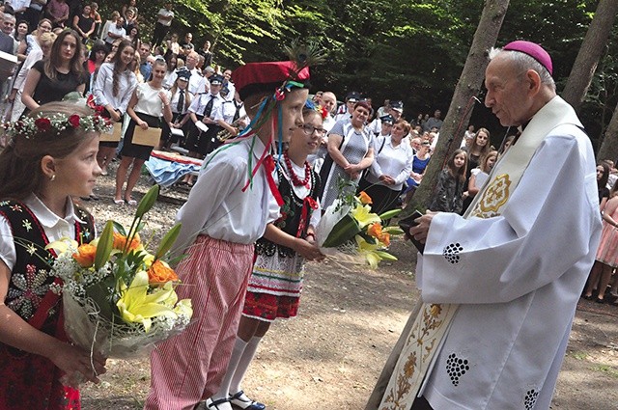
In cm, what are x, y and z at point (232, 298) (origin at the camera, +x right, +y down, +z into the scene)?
(-41, 50, 389)

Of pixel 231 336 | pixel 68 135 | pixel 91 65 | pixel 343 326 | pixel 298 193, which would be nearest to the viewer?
pixel 68 135

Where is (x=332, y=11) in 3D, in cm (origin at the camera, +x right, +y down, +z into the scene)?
(96, -788, 2980)

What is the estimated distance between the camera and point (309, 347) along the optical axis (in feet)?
21.0

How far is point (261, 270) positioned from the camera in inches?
185

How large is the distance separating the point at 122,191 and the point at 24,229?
298 inches

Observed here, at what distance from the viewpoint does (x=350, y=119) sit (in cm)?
1124

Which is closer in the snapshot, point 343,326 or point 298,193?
point 298,193

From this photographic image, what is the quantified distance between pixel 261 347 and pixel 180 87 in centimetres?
985

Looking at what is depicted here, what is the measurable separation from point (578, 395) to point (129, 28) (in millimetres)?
16451

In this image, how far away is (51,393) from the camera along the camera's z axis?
2777 mm

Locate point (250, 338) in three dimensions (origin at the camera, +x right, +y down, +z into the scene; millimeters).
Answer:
(-379, 865, 4762)

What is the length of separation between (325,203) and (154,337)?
7.23m

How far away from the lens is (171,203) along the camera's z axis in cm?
1105

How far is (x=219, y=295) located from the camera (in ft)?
12.4

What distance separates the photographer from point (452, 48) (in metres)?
26.1

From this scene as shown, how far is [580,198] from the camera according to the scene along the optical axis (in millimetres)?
3051

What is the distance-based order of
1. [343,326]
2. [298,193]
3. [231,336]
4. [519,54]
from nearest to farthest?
[519,54] < [231,336] < [298,193] < [343,326]

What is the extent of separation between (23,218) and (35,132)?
333 mm

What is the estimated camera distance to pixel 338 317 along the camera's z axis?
7535 mm

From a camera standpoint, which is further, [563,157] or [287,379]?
[287,379]

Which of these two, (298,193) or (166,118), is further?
(166,118)

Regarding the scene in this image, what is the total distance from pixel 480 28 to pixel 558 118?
29.7 ft
